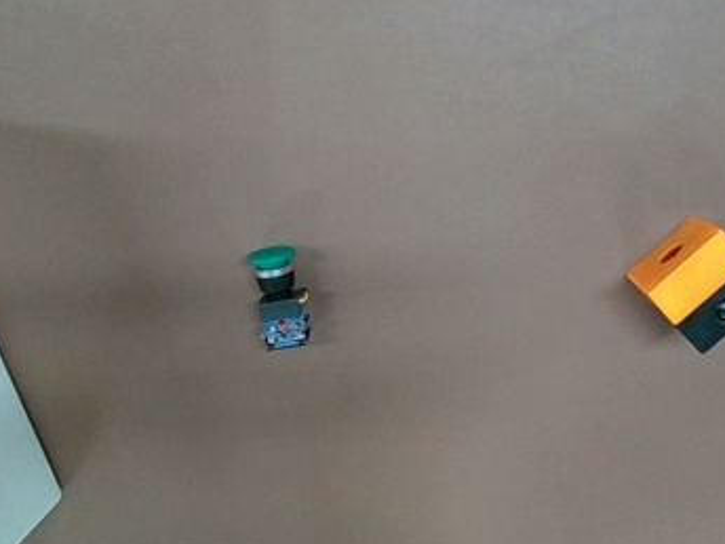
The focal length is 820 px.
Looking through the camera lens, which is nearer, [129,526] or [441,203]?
[441,203]

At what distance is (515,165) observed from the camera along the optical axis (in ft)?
2.11

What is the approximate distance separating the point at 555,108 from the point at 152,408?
41.7cm

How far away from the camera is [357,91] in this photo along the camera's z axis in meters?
0.65

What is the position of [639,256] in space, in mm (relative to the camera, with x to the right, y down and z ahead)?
(227, -13, 647)

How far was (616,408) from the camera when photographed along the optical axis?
0.68 metres

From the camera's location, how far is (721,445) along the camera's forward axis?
67.3 centimetres

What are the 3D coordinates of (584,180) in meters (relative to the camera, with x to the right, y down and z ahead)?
(0.178, -0.073, 0.640)

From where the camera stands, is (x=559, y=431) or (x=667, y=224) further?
(x=559, y=431)

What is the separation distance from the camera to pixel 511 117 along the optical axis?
63.7 cm

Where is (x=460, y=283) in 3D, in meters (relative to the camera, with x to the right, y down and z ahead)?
(0.081, 0.010, 0.667)

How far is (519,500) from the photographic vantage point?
2.296 ft

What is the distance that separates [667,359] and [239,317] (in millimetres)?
360

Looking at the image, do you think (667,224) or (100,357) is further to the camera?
(100,357)

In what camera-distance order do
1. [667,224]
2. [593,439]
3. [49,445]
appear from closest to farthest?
[667,224] < [593,439] < [49,445]

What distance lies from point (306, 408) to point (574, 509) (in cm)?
25.0

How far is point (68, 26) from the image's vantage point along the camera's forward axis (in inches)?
25.88

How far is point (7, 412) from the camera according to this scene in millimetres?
694

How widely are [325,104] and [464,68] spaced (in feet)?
0.37

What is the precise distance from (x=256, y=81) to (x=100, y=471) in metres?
0.36

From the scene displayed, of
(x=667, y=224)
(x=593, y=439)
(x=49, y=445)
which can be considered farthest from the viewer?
(x=49, y=445)

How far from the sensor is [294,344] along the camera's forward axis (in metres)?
0.66

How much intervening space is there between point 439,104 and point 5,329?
15.95 inches
